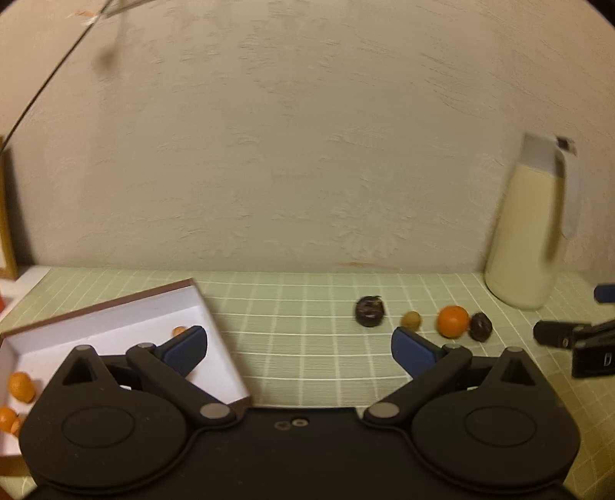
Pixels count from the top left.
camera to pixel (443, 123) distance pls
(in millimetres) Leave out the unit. 363
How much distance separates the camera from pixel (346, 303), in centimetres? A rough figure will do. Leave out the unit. 39
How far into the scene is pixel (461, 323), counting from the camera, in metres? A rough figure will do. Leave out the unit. 0.30
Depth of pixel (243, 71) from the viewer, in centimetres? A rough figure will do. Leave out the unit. 34
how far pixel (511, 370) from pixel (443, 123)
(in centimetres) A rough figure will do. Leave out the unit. 41
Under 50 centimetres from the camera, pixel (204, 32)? yes
